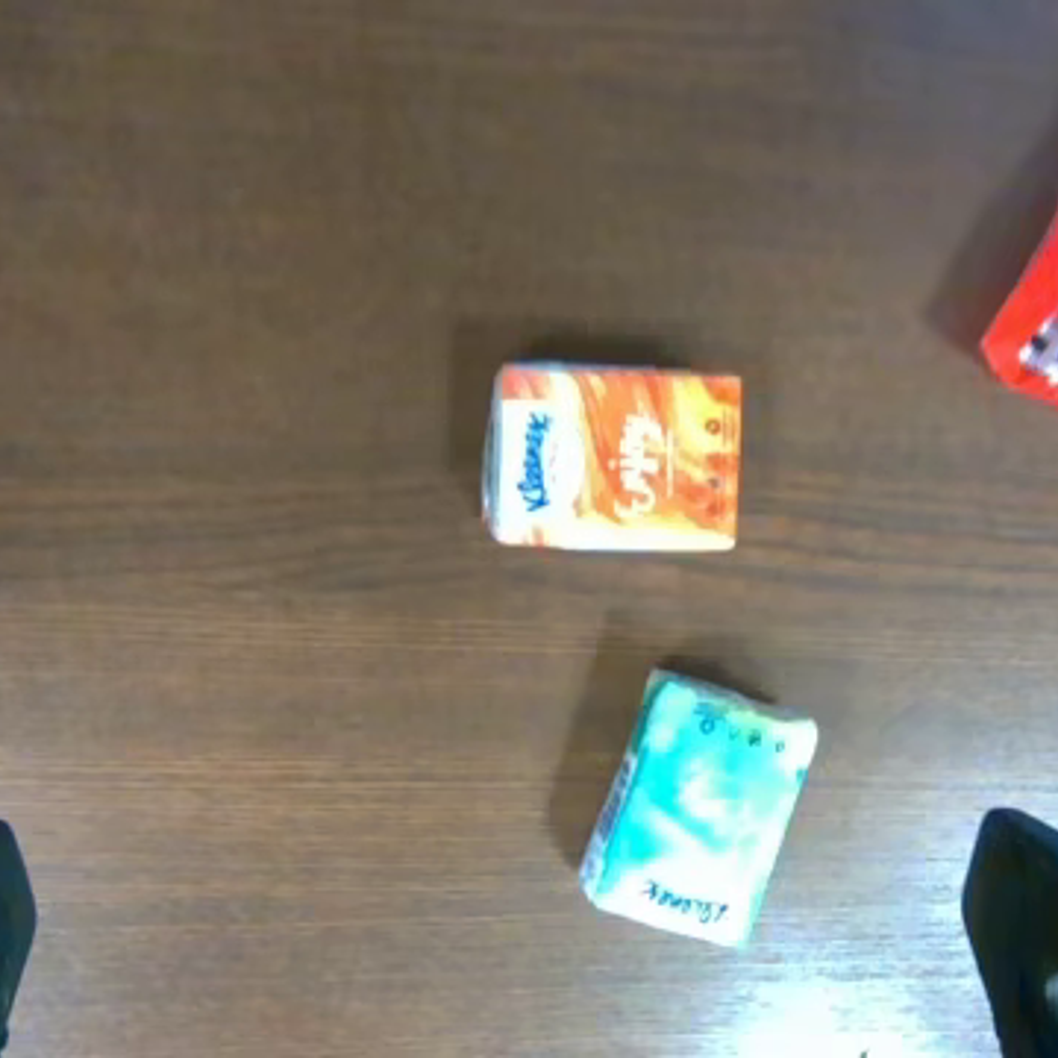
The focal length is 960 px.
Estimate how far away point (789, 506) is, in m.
0.322
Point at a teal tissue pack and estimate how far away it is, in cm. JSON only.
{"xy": [715, 768], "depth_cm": 29.3}
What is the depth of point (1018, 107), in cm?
32.7
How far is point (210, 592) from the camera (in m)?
0.302
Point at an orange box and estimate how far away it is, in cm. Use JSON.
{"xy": [609, 456], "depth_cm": 28.9}
